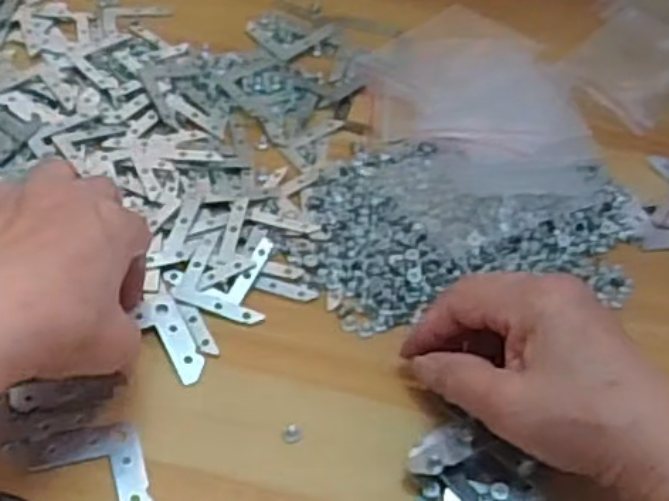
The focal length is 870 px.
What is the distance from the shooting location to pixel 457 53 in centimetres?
54.7

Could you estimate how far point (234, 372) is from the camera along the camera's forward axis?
0.385 meters

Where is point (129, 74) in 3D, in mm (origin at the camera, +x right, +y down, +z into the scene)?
(-120, -103, 503)

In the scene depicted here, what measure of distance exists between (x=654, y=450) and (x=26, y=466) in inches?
9.31

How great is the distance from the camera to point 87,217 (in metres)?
0.325

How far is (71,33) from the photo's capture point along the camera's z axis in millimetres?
530

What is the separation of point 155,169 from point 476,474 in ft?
0.736

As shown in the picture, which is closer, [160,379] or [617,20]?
[160,379]

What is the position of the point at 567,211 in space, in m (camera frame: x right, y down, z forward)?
(0.122, -0.020, 0.472)

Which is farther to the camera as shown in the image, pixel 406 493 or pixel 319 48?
pixel 319 48

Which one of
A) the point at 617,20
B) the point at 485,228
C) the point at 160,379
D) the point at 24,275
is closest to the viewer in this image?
the point at 24,275

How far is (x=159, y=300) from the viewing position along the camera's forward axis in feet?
1.308

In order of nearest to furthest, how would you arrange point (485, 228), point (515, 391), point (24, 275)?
point (24, 275)
point (515, 391)
point (485, 228)

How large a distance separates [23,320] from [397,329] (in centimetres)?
18.7

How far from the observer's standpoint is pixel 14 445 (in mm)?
344

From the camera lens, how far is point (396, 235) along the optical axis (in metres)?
0.442

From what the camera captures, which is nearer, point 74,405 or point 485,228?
point 74,405

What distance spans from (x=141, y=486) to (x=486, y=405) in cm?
14.0

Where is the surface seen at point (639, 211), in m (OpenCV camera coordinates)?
(0.164, -0.021, 0.486)

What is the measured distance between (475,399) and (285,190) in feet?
0.553

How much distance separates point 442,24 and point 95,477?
1.221ft

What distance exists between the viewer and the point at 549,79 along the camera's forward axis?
0.532m

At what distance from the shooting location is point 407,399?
0.386 meters
